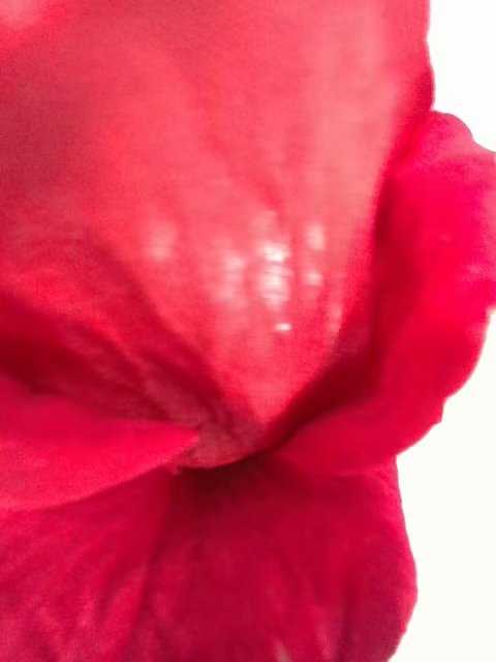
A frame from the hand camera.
Input: The spot at pixel (472, 634) is how far from the camera, in mm?
Output: 335 mm.
Input: From this vantage point, how far off is the spot at pixel (431, 570), in mm?
Output: 321 mm.
Input: I'd like to know the distance between the spot at pixel (431, 570) and the spot at pixel (430, 457). Report lengths in mm.
Output: 97 mm.
Input: Along the viewing direction, how far away is the spot at pixel (471, 583), in mm?
Output: 328 mm.
Input: What is the depth value of the spot at pixel (445, 601), in mm?
Output: 328 mm.
Input: From where this photo was taken, how far away is the spot at pixel (442, 583), in mm?
Output: 325 mm.
